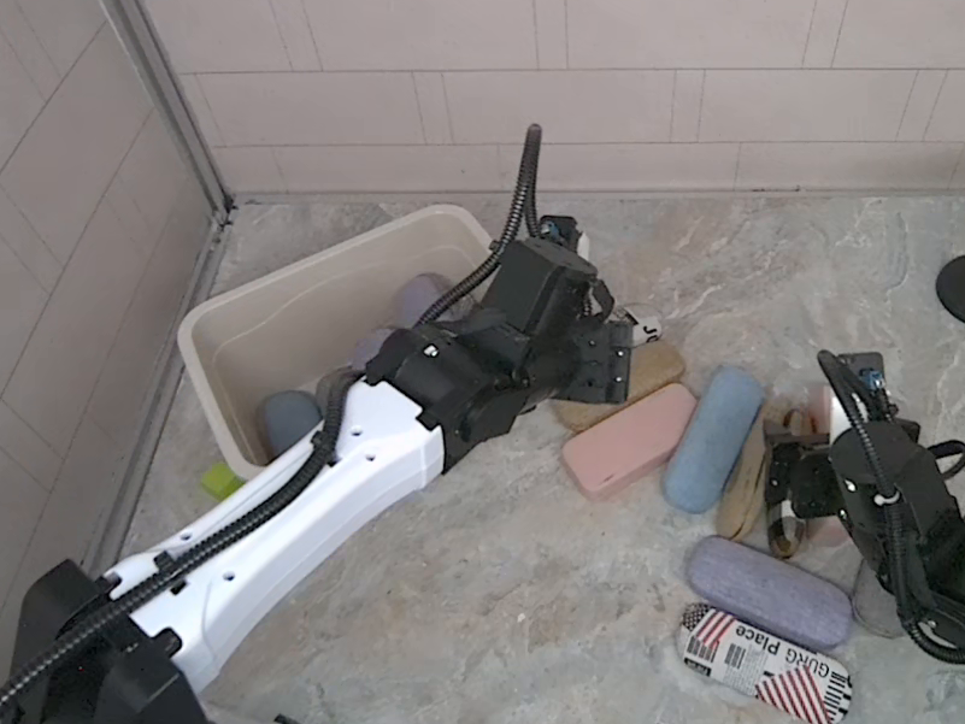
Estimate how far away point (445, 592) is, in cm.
87.5
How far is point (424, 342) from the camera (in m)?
0.562
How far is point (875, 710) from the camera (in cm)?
81.0
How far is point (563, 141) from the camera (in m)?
1.206
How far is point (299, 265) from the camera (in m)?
0.910
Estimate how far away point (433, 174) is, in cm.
123.5
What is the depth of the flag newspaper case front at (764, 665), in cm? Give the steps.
Edges: (679, 623), (849, 707)
Physical size ≈ 16.3 cm
Apparent size = √((849 - 679)² + (707 - 623)²) = 190 px
Focal length ≈ 890 px
Distance from the camera = focal length · physical size / apparent size = 890 · 16.3 / 190 = 76.4 cm
